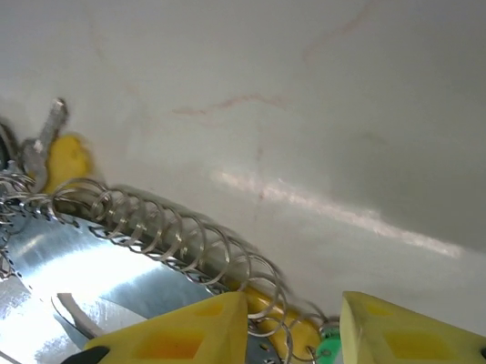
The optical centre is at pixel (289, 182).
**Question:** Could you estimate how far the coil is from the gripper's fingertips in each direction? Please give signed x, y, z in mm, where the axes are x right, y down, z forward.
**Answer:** (-48, -11, 55)

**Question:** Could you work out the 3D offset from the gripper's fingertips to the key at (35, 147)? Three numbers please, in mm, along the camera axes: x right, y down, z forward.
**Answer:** (-122, -50, 74)

